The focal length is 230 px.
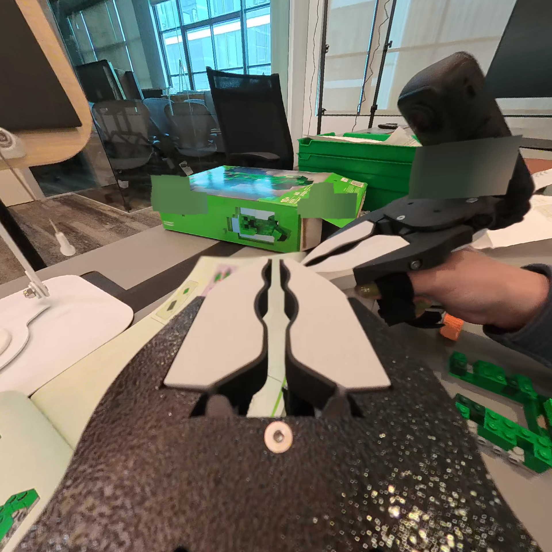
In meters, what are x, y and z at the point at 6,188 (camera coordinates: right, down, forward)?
(-2.875, -0.933, 2.467)

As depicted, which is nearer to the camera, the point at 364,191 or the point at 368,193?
the point at 364,191

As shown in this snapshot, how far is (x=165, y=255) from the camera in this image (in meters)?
0.35

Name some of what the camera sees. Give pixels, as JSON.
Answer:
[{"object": "instruction booklet", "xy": [191, 294]}]

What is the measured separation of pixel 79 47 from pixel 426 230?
6472mm

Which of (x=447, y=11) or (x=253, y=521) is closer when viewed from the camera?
(x=253, y=521)

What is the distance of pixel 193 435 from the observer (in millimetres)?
50

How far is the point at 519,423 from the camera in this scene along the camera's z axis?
0.538ft

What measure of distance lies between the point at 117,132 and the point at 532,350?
350.5 cm

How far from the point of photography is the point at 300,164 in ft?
1.72

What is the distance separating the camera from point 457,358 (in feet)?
0.62

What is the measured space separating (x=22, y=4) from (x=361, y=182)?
0.46 meters

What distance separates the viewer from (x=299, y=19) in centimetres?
315.4

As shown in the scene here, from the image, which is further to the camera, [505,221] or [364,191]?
[364,191]

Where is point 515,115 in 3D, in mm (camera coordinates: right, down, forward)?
(2761, -1852, 2672)

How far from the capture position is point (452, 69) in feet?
0.40

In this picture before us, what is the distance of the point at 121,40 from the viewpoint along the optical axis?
4202 millimetres

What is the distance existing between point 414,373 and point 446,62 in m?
0.16
